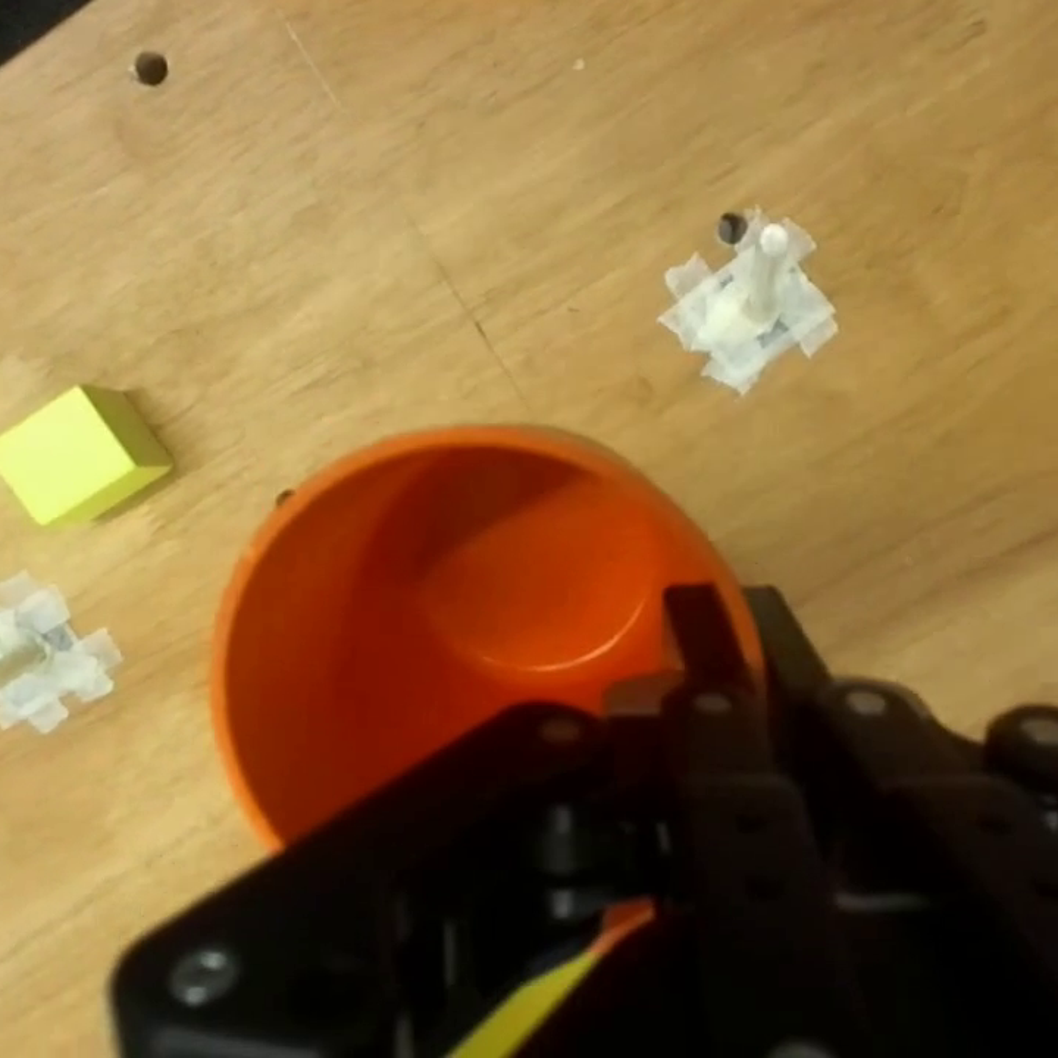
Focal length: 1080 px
Would a ruler show the yellow block near (80,457) as wider than 9.3 cm?
nope
What distance is the yellow block near (80,457) from the camera at? Reply in plain English.
Looks like 30.7 cm.
Find the depth of the orange cup near (457,570). Reply in plain English.
Roughly 22.1 cm from the viewpoint.
